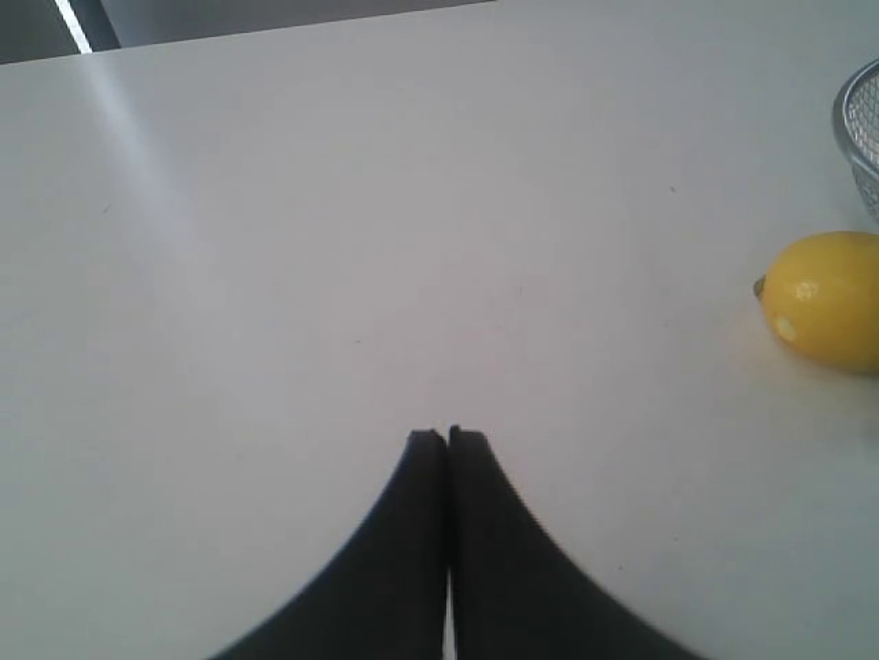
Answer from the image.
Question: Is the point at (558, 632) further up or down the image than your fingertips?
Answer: down

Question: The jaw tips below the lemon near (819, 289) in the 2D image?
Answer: yes

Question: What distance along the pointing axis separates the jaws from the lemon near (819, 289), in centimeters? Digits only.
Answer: 14.6

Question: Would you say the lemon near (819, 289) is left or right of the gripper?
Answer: right

